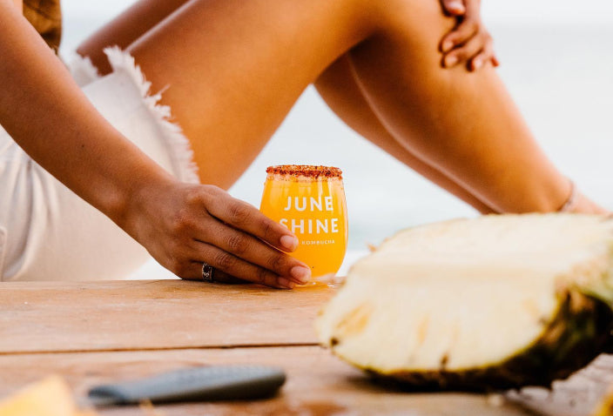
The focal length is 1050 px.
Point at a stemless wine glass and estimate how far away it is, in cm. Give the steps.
Location: (310, 214)
Edge pixels: (289, 164), (332, 281)
Apparent size = √((332 − 289)² + (281 − 164)²) = 125 px
True size ≈ 11.1 cm
Distance = focal length × true size ÷ apparent size = 1050 × 11.1 ÷ 125 = 93.2 cm
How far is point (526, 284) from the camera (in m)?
0.60
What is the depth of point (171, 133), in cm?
111.0
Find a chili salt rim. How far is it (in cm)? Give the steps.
Location: (306, 171)
Edge pixels: (266, 169), (342, 172)
Apparent size = √((342 − 266)² + (172 − 169)²) = 76 px
True size ≈ 6.8 cm
Distance = focal length × true size ÷ apparent size = 1050 × 6.8 ÷ 76 = 93.9 cm
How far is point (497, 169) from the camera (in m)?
1.23
